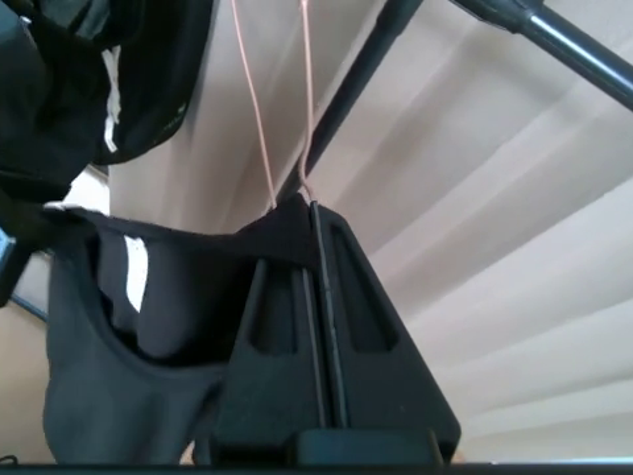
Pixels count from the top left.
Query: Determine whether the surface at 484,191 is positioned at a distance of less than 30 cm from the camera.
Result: Nope
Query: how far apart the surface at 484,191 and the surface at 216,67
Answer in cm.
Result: 44.9 cm
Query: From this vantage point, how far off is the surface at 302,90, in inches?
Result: 24.8 in
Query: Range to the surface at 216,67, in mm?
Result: 658 mm
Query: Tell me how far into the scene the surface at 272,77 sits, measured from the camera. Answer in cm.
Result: 61.9 cm
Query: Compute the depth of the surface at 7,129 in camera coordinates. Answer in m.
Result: 0.471 m
